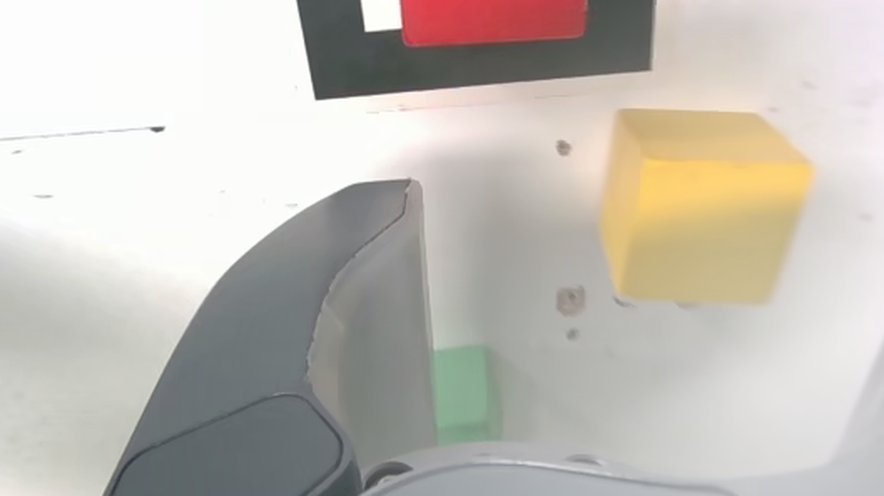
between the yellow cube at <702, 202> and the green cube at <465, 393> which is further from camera the green cube
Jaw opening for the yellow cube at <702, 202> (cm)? about 5.2 cm
